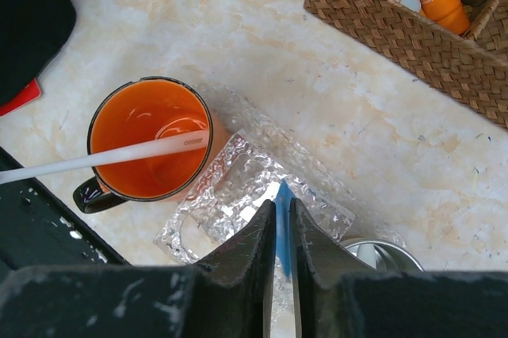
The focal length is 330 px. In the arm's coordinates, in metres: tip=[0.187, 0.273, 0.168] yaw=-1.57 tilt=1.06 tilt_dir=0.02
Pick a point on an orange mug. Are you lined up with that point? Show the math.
Orange mug: pixel (155, 109)
Spot straight below the gripper: (283, 205)
Offset right in the picture ≈ -0.110 m
Offset up in the picture ≈ 0.082 m
Picture right, in the arm's axes = (cos(yaw), sin(yaw)) = (cos(-1.57), sin(-1.57)) = (0.001, -1.000)
Picture up, in the arm's axes = (-sin(yaw), cos(yaw)) = (1.000, 0.001)
Move = offset right × picture right + offset up × picture up = -0.110 × (0.001, -1.000) + 0.082 × (1.000, 0.001) = (0.082, 0.110) m
Goal = tip + move = (0.187, 0.273) + (0.082, 0.110) = (0.269, 0.383) m
Distance to move = √(0.082² + 0.110²) = 0.137 m
Lined up (within 0.02 m)? 0.137 ≥ 0.02, so no
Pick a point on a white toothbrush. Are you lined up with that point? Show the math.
White toothbrush: pixel (189, 141)
Spot straight below the gripper: (283, 205)
Offset right in the picture ≈ -0.082 m
Offset up in the picture ≈ 0.057 m
Picture right, in the arm's axes = (cos(yaw), sin(yaw)) = (cos(-1.57), sin(-1.57)) = (0.001, -1.000)
Picture up, in the arm's axes = (-sin(yaw), cos(yaw)) = (1.000, 0.001)
Move = offset right × picture right + offset up × picture up = -0.082 × (0.001, -1.000) + 0.057 × (1.000, 0.001) = (0.057, 0.082) m
Goal = tip + move = (0.187, 0.273) + (0.057, 0.082) = (0.244, 0.355) m
Distance to move = √(0.057² + 0.082²) = 0.100 m
Lined up (within 0.02 m)? 0.100 ≥ 0.02, so no
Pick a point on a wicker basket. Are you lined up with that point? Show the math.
Wicker basket: pixel (502, 66)
Spot straight below the gripper: (283, 205)
Offset right in the picture ≈ 0.157 m
Offset up in the picture ≈ 0.106 m
Picture right, in the arm's axes = (cos(yaw), sin(yaw)) = (cos(-1.57), sin(-1.57)) = (0.001, -1.000)
Picture up, in the arm's axes = (-sin(yaw), cos(yaw)) = (1.000, 0.001)
Move = offset right × picture right + offset up × picture up = 0.157 × (0.001, -1.000) + 0.106 × (1.000, 0.001) = (0.106, -0.157) m
Goal = tip + move = (0.187, 0.273) + (0.106, -0.157) = (0.293, 0.116) m
Distance to move = √(0.106² + (-0.157)²) = 0.189 m
Lined up (within 0.02 m)? 0.189 ≥ 0.02, so no
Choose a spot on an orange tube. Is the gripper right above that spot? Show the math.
Orange tube: pixel (449, 16)
Spot straight below the gripper: (283, 205)
Offset right in the picture ≈ 0.142 m
Offset up in the picture ≈ 0.175 m
Picture right, in the arm's axes = (cos(yaw), sin(yaw)) = (cos(-1.57), sin(-1.57)) = (0.001, -1.000)
Picture up, in the arm's axes = (-sin(yaw), cos(yaw)) = (1.000, 0.001)
Move = offset right × picture right + offset up × picture up = 0.142 × (0.001, -1.000) + 0.175 × (1.000, 0.001) = (0.175, -0.142) m
Goal = tip + move = (0.187, 0.273) + (0.175, -0.142) = (0.362, 0.131) m
Distance to move = √(0.175² + (-0.142)²) = 0.225 m
Lined up (within 0.02 m)? 0.225 ≥ 0.02, so no
